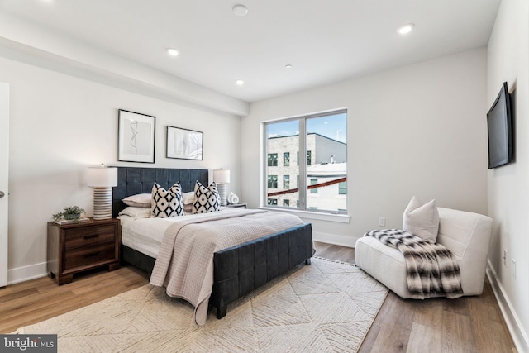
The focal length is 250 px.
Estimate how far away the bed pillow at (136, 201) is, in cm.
329.9
